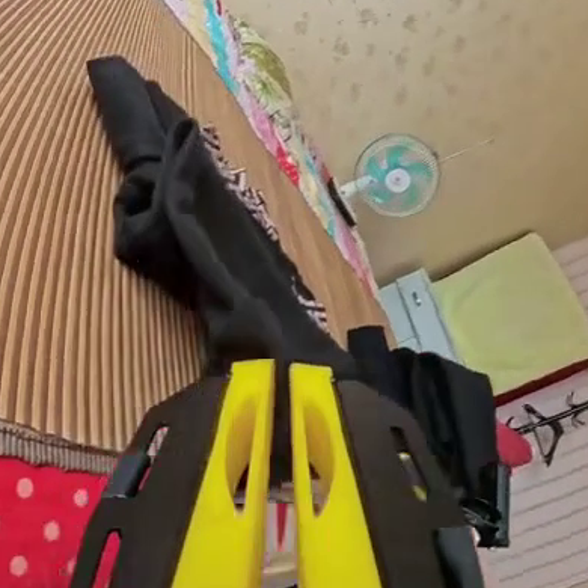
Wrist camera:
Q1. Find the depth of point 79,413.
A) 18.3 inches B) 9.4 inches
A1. B

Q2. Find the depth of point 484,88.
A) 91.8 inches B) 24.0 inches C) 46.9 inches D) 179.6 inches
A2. A

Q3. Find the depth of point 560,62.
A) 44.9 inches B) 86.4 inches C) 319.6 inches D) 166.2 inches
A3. B

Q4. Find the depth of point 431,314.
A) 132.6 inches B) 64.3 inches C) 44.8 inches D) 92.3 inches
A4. A

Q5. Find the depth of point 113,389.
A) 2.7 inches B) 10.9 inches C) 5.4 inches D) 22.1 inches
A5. B

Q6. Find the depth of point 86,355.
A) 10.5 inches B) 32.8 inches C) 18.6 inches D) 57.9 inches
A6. A

